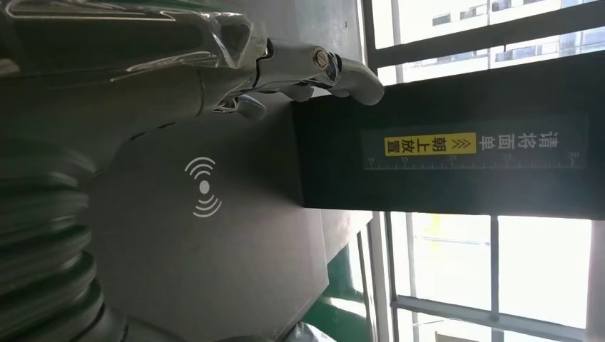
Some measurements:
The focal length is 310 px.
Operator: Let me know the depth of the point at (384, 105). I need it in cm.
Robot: 35.8 cm.
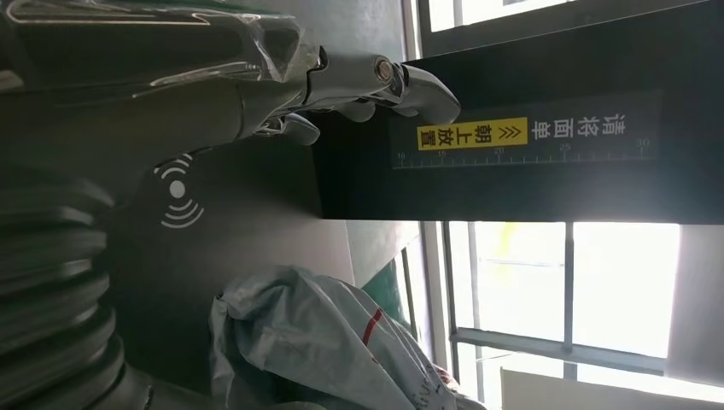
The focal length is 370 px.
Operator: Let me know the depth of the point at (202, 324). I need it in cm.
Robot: 27.5 cm.
